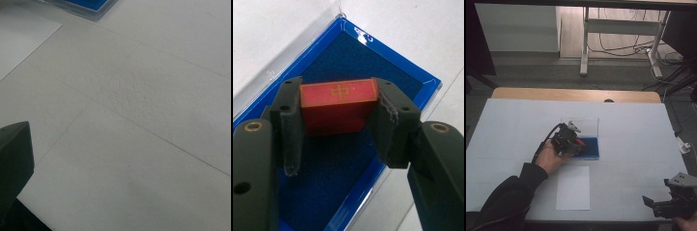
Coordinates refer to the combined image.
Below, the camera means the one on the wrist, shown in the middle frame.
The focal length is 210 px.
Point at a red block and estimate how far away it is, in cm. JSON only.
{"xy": [336, 105], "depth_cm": 8.1}
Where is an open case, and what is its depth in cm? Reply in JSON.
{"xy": [400, 72], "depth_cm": 13.7}
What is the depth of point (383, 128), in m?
0.084
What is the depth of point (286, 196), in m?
0.108
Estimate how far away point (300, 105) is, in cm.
8.4
